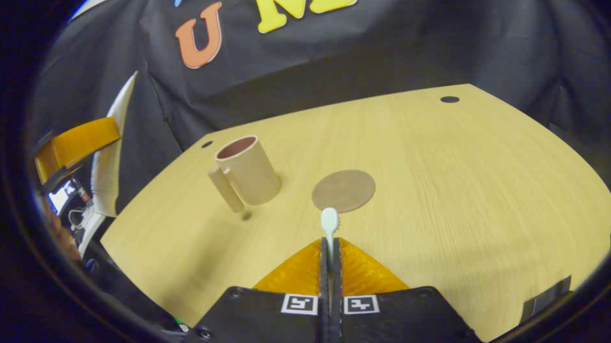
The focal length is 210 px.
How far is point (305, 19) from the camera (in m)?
0.511
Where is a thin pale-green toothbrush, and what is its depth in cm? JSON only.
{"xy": [329, 224], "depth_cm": 14.1}
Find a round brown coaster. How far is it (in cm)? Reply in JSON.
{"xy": [342, 190], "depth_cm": 28.4}
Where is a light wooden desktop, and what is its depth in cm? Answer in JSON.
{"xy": [468, 182], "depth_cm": 22.8}
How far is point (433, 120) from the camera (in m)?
0.403
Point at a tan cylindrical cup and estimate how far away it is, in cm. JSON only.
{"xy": [247, 168], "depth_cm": 25.9}
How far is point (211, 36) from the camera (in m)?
0.592
